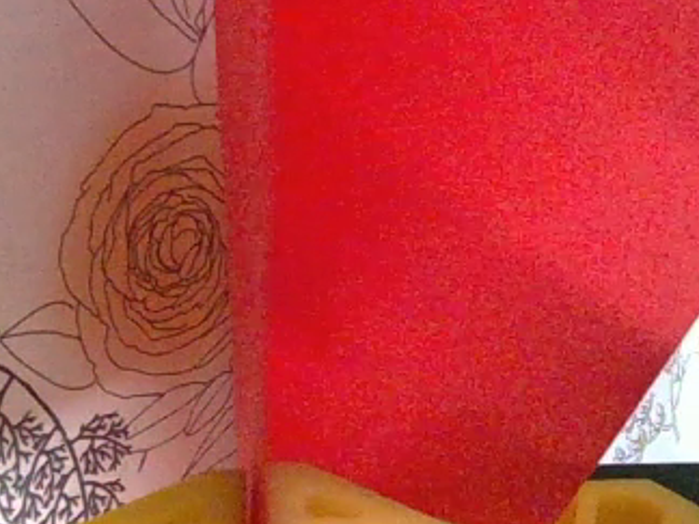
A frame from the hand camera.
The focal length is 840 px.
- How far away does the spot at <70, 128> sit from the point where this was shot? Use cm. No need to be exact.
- roughly 9 cm
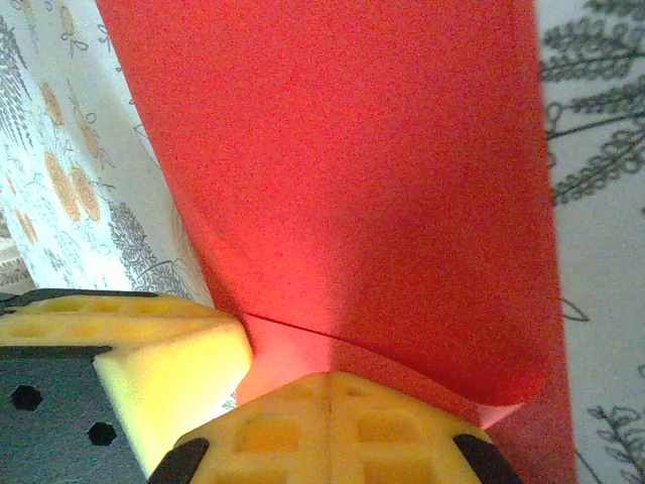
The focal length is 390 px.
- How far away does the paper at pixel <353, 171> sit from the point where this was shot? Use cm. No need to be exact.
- roughly 6 cm
